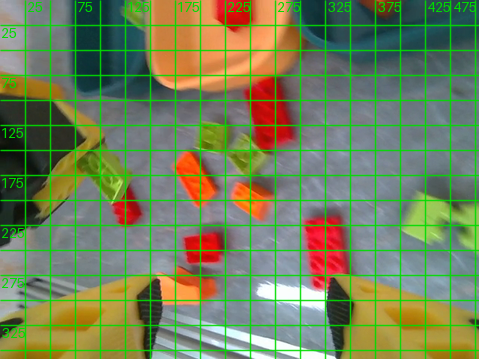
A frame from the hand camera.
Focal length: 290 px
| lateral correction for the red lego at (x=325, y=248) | right |
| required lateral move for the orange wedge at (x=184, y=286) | left |
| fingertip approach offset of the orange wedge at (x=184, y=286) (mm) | 176 |
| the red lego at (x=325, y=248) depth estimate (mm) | 256 |
